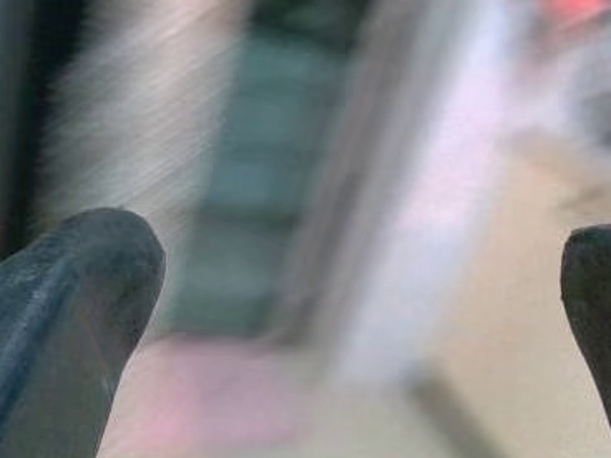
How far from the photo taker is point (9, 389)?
62mm

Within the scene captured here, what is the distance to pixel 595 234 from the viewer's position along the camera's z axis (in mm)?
97

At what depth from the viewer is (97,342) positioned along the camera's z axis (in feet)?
0.264

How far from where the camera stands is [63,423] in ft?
0.238

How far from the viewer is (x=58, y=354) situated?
69mm
